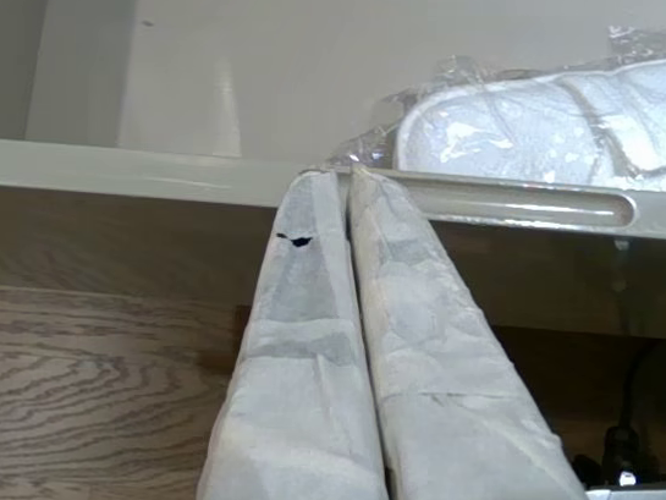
Between the spot at pixel <467, 177> and the spot at pixel <219, 71>, how far is it, in millimeters?
274
Find the depth of the spot at pixel <181, 1>. (in millimeters)
529
Please tell me the depth of the spot at pixel <643, 98> as seen from the camera. (in millimeters)
461
Which is closest to the camera between the spot at pixel <467, 177> and the spot at pixel <169, 423>?
spot at pixel <467, 177>
Compute the depth of the spot at pixel <311, 148> in camera coordinates. (in millimeters)
511
Okay, the spot at pixel <642, 267> versus the spot at pixel <219, 71>: which one's closer to the camera?
spot at pixel <642, 267>
how far is the spot at pixel <643, 98> from the spot at pixel <169, 423> in real life
(in millimeters)
584
